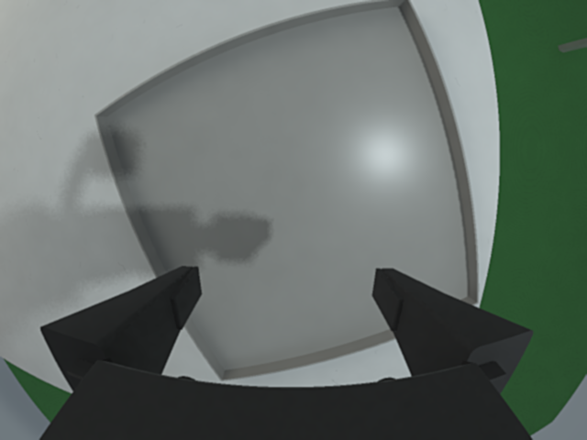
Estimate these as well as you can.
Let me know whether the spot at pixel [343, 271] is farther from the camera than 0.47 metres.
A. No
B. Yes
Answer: A.
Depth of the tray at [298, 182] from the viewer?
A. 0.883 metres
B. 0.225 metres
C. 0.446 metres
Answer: B.
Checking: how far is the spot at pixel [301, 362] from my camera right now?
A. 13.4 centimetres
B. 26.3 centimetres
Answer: B.
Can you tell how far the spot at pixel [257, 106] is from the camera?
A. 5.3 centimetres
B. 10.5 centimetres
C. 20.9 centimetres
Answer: C.
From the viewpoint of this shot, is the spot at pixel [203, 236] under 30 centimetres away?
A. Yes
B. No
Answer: A.
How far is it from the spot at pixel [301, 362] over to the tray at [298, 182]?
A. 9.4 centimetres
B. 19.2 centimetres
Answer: B.
